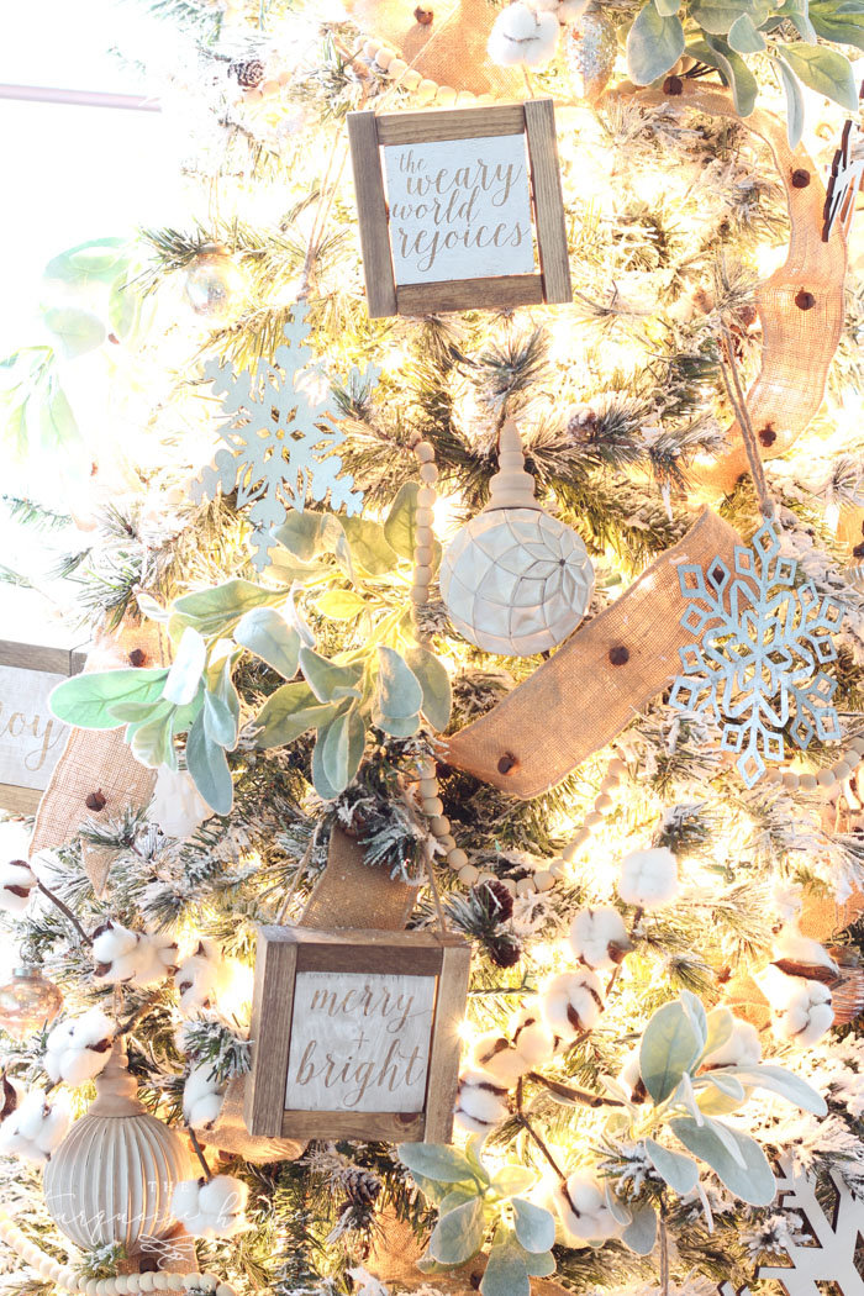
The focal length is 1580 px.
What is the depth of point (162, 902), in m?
0.99
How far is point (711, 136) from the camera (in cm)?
100.0
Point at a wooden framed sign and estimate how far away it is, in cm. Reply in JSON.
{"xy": [356, 1033], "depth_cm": 92.7}
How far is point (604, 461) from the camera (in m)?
0.99
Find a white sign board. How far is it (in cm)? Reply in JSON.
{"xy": [359, 1042], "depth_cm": 92.8}
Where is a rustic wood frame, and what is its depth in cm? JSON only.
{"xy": [352, 958], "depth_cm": 92.5}
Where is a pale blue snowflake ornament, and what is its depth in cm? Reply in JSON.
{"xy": [758, 652], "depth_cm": 95.5}
